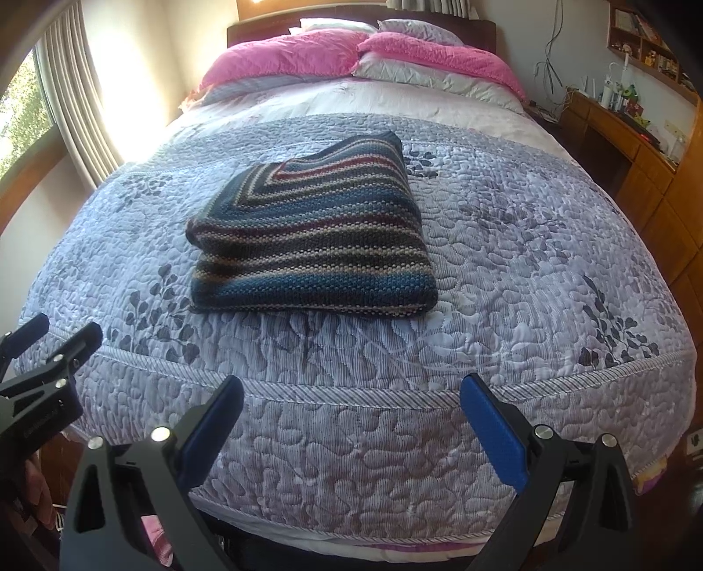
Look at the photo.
The camera sees the folded striped knit sweater at x=308, y=237 at a depth of 25.9 cm.
The depth of the point at x=541, y=118 is 118.8 cm.
The point at x=536, y=110 sits 124.1 cm from the camera.
The estimated depth of the point at x=541, y=200 from the camera is 37.4 cm.
Between the point at x=174, y=339 and the point at x=221, y=145, the one more in the foreground is the point at x=174, y=339.
Measured in 3D, the distance from the folded striped knit sweater at x=308, y=237 to the point at x=498, y=333 is 21.4 cm.
Seen from the camera, the point at x=498, y=333 lies at a depth of 24.1 cm.
